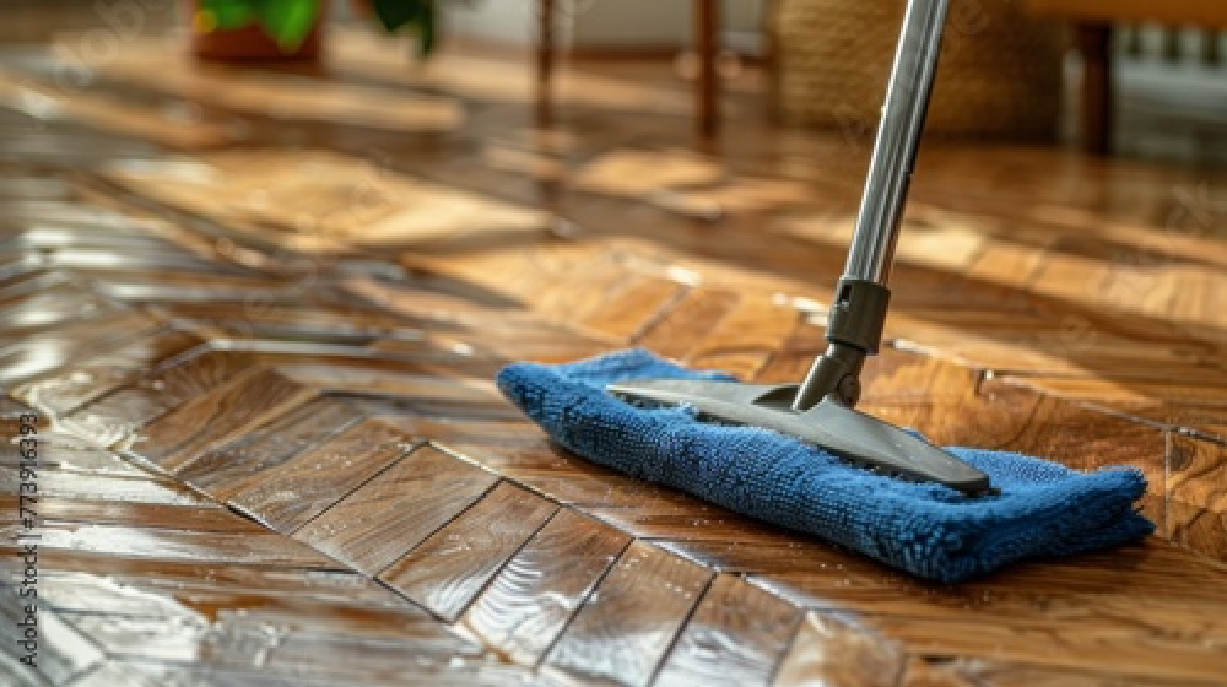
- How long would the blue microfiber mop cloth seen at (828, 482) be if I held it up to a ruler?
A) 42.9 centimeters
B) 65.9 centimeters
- A) 42.9 centimeters
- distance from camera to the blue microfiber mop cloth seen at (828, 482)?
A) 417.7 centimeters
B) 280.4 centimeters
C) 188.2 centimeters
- C) 188.2 centimeters
